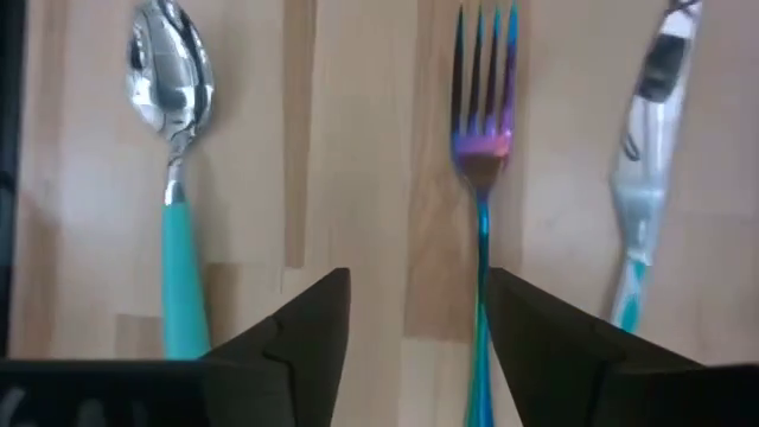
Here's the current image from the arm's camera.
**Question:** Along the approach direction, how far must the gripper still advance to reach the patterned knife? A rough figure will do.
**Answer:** 5 centimeters

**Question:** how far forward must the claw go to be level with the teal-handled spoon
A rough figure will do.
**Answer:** 6 centimeters

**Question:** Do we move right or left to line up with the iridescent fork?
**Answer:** right

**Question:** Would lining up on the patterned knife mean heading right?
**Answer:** yep

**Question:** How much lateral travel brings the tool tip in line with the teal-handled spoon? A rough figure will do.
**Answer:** 10 centimeters to the left

